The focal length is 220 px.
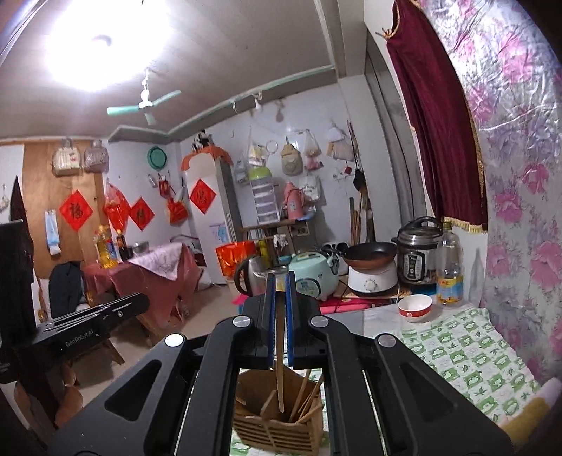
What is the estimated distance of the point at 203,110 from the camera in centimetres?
225.5

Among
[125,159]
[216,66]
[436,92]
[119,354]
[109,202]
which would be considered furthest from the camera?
[125,159]

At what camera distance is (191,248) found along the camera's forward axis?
2.917 metres

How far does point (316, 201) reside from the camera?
2431 mm

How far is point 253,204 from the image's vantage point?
2.719 m

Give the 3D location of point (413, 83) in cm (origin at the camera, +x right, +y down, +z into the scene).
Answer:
(64.5, -68.9, 74.0)

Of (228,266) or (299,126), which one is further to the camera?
(299,126)

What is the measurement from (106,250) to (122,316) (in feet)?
5.497

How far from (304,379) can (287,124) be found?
2.589 m

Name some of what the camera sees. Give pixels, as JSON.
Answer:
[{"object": "holder", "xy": [278, 424]}, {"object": "chopstick", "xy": [280, 361]}]

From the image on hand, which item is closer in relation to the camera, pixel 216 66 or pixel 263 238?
pixel 216 66

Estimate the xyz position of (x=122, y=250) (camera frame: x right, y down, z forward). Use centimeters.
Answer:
(-124.9, 20.6, 135.4)

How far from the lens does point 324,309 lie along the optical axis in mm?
865

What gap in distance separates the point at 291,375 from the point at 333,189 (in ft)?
7.494

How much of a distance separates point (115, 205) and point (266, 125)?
2097mm

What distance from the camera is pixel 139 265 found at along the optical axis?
4.569ft

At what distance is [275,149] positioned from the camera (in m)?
2.515

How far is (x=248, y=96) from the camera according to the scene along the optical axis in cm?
208.4
